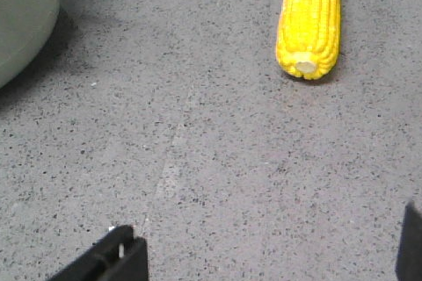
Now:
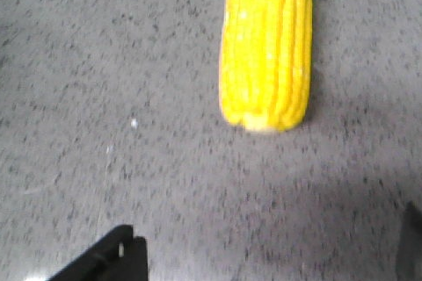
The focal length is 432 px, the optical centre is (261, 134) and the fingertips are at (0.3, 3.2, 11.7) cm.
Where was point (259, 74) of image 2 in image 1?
[307, 24]
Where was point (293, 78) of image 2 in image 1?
[329, 31]
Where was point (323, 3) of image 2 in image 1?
[345, 23]
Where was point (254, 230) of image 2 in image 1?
[295, 139]
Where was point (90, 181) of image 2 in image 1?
[175, 104]
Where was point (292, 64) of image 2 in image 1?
[328, 25]
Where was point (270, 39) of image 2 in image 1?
[314, 9]
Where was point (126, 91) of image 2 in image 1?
[206, 58]
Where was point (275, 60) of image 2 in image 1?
[317, 19]
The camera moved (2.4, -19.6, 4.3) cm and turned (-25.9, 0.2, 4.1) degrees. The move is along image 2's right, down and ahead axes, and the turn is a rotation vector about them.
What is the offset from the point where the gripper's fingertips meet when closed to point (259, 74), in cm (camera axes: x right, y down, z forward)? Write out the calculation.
Match in image 1: (307, 24)
Lens distortion: small
Corrected for the turn = (307, 24) rotated by (25.9, -0.2, -4.1) degrees = (299, -235)
Parallax in y = -235 − 74 = -309 px
Pixels from centre = -235 − 134 = -369 px
Depth = (focal length × move down − pixels from centre × move ahead) ÷ parallax = (432 × (-19.6) − (-369) × 4.3) ÷ (-309) = (-8467.2 − (-1586.7)) ÷ (-309) = -6880.5 ÷ (-309) = 22.3 cm
Right of the camera = (x − centre x) × depth ÷ focal length = (259 − 261) × 22.3 ÷ 432 = -0.1 cm
Down from the camera = (y − centre y) × depth ÷ focal length = (74 − 134) × 22.3 ÷ 432 = -3.1 cm
From the fingertips = (right, down, depth) − fingertips = (-0.1, -3.1, 22.3) − (0.3, 3.2, 11.7) = (-0.4, -6.3, 10.6) cm
Between the fingers? no
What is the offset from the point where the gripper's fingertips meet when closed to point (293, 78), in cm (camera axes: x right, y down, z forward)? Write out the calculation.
Match in image 1: (329, 31)
Lens distortion: small
Corrected for the turn = (329, 31) rotated by (25.9, -0.2, -4.1) degrees = (327, -226)
Parallax in y = -226 − 78 = -304 px
Pixels from centre = -226 − 134 = -360 px
Depth = (focal length × move down − pixels from centre × move ahead) ÷ parallax = (432 × (-19.6) − (-360) × 4.3) ÷ (-304) = (-8467.2 − (-1548)) ÷ (-304) = -6919.2 ÷ (-304) = 22.8 cm
Right of the camera = (x − centre x) × depth ÷ focal length = (293 − 261) × 22.8 ÷ 432 = 1.7 cm
Down from the camera = (y − centre y) × depth ÷ focal length = (78 − 134) × 22.8 ÷ 432 = -3.0 cm
From the fingertips = (right, down, depth) − fingertips = (1.7, -3.0, 22.8) − (0.3, 3.2, 11.7) = (1.4, -6.2, 11.1) cm
Between the fingers? no
